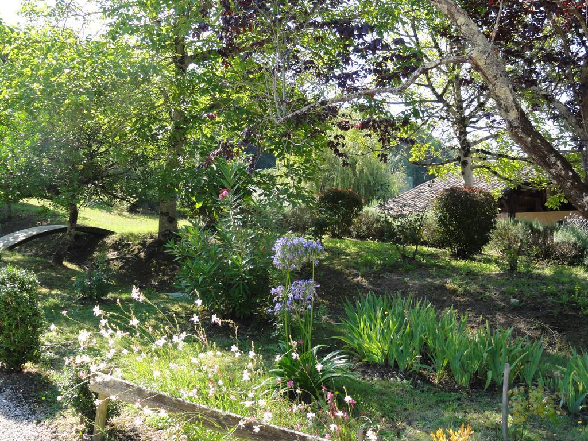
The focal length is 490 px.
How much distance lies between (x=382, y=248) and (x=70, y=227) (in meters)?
7.11

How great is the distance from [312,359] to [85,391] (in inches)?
70.4

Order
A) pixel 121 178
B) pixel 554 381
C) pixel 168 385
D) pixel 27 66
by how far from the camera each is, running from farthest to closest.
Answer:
pixel 121 178 → pixel 27 66 → pixel 554 381 → pixel 168 385

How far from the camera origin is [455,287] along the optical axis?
25.3 feet

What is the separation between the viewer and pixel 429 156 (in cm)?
1573

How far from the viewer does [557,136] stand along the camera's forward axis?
935 centimetres

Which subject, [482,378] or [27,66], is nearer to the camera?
[482,378]

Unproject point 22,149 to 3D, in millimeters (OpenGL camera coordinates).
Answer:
(-4619, 1205, -8289)

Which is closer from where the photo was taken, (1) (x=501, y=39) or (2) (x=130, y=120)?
(1) (x=501, y=39)

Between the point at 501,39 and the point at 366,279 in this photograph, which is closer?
the point at 501,39

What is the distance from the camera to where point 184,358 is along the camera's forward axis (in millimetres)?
4691

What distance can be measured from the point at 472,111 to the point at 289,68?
11.7 ft

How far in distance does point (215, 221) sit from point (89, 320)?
5.70 meters

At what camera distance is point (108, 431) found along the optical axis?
12.1ft

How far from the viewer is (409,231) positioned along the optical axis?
10.1 meters

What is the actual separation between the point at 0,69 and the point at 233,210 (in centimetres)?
491

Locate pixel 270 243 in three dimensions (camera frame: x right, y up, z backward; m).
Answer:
(-0.32, -0.32, -6.61)

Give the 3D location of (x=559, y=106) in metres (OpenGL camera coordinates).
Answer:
(2.96, 1.27, -5.45)

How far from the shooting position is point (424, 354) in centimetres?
508

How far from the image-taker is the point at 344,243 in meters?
12.9

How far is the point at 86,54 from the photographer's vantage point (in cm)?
797

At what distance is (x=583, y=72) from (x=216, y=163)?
16.2 ft

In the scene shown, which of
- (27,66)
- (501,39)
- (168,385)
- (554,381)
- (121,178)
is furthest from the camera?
(121,178)
